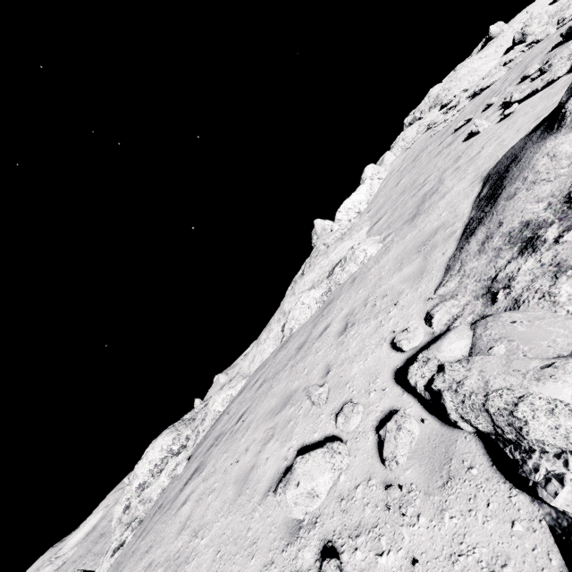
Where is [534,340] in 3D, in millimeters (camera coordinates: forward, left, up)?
(2988, -2601, -565)

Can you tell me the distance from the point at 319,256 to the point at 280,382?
11.9 metres

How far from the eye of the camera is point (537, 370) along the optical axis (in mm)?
2662

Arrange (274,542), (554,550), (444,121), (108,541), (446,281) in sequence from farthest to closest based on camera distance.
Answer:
1. (108,541)
2. (444,121)
3. (446,281)
4. (274,542)
5. (554,550)

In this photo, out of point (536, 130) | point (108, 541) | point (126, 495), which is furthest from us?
point (108, 541)

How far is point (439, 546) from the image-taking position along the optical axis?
266 centimetres

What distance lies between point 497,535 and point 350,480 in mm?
1750

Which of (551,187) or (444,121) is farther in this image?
(444,121)

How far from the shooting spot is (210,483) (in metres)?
6.99

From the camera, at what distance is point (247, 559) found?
4.18 meters

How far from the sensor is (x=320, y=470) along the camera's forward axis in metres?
3.90

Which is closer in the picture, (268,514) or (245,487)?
(268,514)

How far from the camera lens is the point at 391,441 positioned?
356 cm

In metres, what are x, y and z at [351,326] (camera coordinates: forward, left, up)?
(7.09, -1.63, -1.01)

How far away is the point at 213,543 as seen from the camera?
5.11m

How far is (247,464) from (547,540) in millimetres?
5268

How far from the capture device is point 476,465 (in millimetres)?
2930

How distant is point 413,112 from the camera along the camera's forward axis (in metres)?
64.8

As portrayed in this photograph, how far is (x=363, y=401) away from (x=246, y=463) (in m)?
3.27

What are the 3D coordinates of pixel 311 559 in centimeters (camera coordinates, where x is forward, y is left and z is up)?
(342, -30, -327)

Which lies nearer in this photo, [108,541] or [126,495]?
[126,495]

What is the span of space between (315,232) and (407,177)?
10240 mm

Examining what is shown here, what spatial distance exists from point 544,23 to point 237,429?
79094 mm
